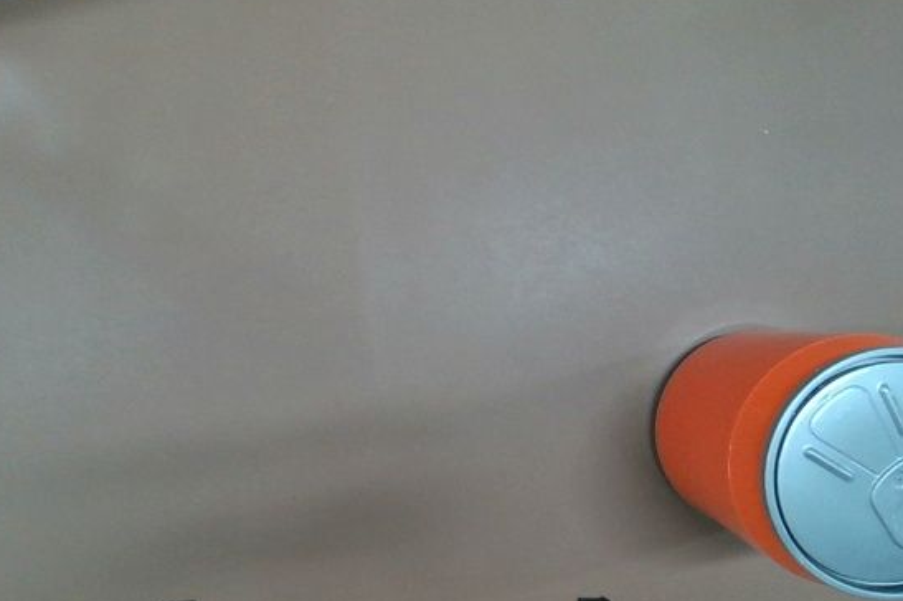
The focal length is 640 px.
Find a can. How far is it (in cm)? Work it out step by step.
Pixel: (808, 440)
Endpoints: (804, 334), (804, 575)
Size in pixels = 575 - 334 = 241 px
Physical size ~ 16.5 cm
Depth = focal length * physical size / size in pixels = 640 * 16.5 / 241 = 43.8 cm
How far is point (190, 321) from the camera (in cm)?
60.8
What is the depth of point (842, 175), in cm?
57.6
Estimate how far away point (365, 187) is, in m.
0.591
